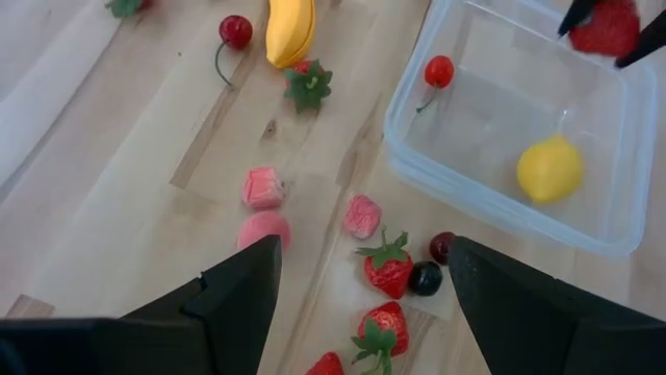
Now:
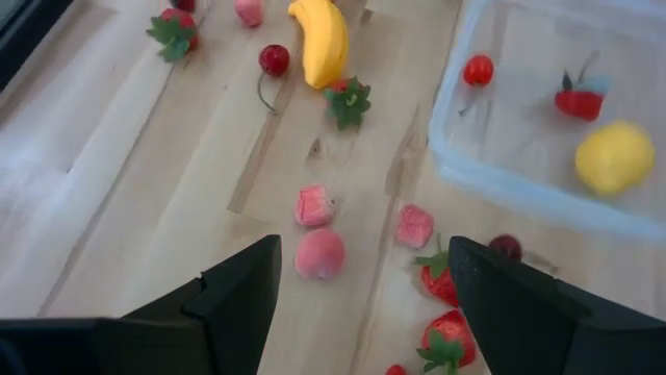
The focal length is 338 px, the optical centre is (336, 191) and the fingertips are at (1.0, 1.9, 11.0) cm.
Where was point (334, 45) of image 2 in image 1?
[300, 24]
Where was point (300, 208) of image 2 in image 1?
[247, 189]
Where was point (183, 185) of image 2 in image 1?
[123, 153]
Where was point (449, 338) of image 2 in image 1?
[384, 327]
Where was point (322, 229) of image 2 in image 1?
[268, 212]
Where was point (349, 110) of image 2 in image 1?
[308, 94]
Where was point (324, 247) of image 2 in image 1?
[269, 230]
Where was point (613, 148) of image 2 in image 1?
[550, 160]
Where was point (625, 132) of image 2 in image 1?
[562, 148]
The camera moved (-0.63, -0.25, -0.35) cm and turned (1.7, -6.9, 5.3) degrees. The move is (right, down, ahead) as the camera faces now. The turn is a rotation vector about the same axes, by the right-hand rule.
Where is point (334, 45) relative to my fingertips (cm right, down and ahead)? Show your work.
Same point in image 1: (300, 24)
Lens distortion: small
Without the rotation = (300, 24) rotated by (-1.7, 6.9, -5.3) degrees = (327, 40)
Disparity in x = 327 - 334 = -7 px, too small to triangulate
Estimated depth ≈ 27.0 cm
Right of the camera = (x - centre x) · depth / focal length = (334 - 336) · 27.0 / 338 = -0.2 cm
Down from the camera = (y - centre y) · depth / focal length = (45 - 191) · 27.0 / 338 = -11.7 cm
From the fingertips = (right, down, depth) - fingertips = (-0.2, -11.7, 27.0) - (1.0, 1.9, 11.0) = (-1.2, -13.6, 16.0) cm
Between the fingers? no
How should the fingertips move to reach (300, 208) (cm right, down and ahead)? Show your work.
Same point in image 1: (247, 189)
Lens distortion: small
Without the rotation = (247, 189) rotated by (-1.7, 6.9, -5.3) degrees = (290, 205)
Disparity in x = 290 - 300 = -10 px
Pixels from centre = 290 - 336 = -46 px
Depth = (focal length · move right - pixels from centre · move ahead) / disparity = (338 · (-0.63) - (-46) · (-0.35)) / (-10) = (-212.94 - 16.1) / (-10) = -229.04 / (-10) = 22.9 cm
Right of the camera = (x - centre x) · depth / focal length = (300 - 336) · 22.9 / 338 = -2.4 cm
Down from the camera = (y - centre y) · depth / focal length = (208 - 191) · 22.9 / 338 = 1.2 cm
From the fingertips = (right, down, depth) - fingertips = (-2.4, 1.2, 22.9) - (1.0, 1.9, 11.0) = (-3.4, -0.7, 11.9) cm
Between the fingers? no
